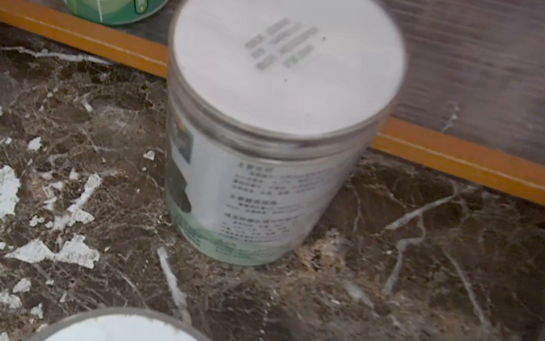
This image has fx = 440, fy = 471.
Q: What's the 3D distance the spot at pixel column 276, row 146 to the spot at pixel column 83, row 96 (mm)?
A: That's roughly 171 millimetres.
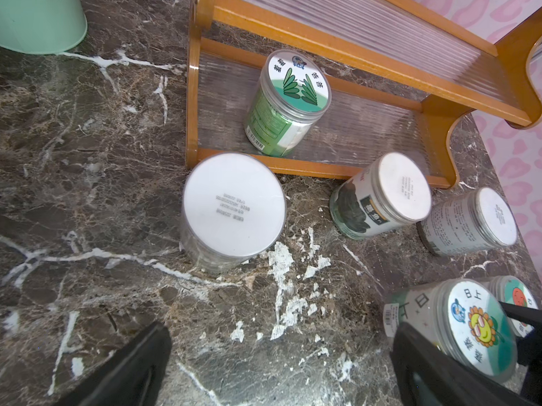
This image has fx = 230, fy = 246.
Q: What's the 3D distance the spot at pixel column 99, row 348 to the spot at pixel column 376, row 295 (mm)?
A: That's roughly 321 millimetres.
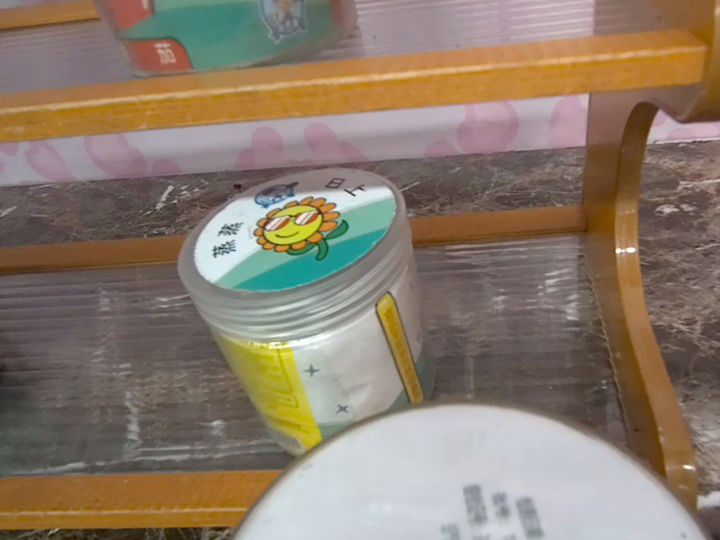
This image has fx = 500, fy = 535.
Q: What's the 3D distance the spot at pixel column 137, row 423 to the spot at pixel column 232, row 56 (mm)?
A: That's roughly 197 millimetres.
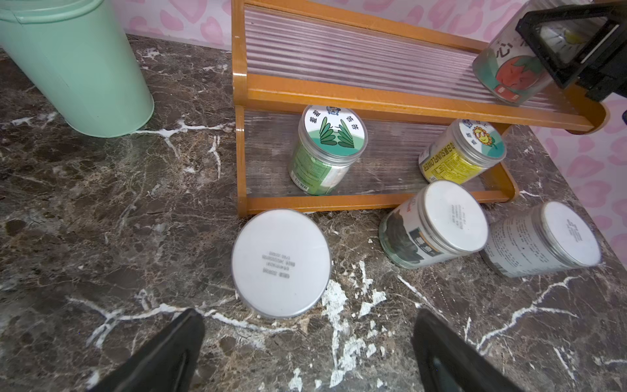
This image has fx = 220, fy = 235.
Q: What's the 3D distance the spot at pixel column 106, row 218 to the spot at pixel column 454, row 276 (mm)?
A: That's roughly 471 millimetres.
